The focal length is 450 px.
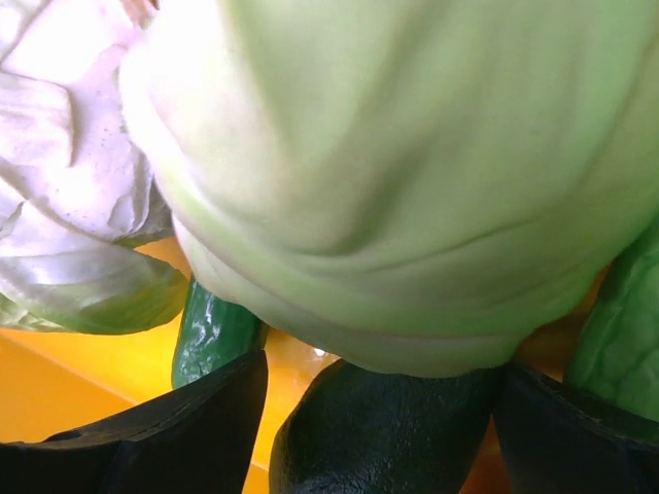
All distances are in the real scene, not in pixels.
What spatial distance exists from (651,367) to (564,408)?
2.8 centimetres

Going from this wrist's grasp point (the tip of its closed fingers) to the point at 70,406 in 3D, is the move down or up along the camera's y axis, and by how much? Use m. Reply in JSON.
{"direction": "down", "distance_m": 0.040}

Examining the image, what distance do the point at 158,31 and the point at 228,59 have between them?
2.1 cm

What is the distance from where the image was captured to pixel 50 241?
124 millimetres

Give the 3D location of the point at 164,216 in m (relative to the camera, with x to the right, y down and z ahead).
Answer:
(-0.047, -0.009, 0.135)

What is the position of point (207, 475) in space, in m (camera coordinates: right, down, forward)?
(-0.023, 0.044, 0.089)

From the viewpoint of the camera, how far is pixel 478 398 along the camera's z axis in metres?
0.109

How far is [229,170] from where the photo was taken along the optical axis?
7.3 centimetres

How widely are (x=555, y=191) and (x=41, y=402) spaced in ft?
0.825

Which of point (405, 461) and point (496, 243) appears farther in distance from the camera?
point (405, 461)

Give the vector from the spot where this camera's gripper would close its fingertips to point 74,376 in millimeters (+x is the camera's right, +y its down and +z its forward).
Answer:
(-146, 30, 101)

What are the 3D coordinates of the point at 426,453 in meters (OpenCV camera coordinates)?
(0.024, 0.051, 0.107)

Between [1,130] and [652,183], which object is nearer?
[652,183]

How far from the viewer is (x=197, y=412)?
0.090 meters

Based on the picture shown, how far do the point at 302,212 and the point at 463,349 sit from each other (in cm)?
4.5

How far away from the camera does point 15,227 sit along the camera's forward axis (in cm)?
12.0

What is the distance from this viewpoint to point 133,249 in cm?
13.7

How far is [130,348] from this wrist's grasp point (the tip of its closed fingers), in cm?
13.8

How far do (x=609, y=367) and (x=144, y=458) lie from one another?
100mm

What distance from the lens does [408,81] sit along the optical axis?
0.061 meters

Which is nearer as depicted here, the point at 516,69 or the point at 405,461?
the point at 516,69

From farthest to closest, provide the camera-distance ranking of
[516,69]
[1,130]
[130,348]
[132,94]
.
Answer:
[130,348] > [1,130] > [132,94] > [516,69]

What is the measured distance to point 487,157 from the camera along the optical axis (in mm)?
64

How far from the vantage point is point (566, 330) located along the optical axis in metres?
0.129

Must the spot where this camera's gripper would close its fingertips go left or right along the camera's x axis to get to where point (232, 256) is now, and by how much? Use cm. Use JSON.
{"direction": "left", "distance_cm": 3.2}

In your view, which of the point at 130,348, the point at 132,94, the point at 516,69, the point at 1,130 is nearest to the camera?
the point at 516,69
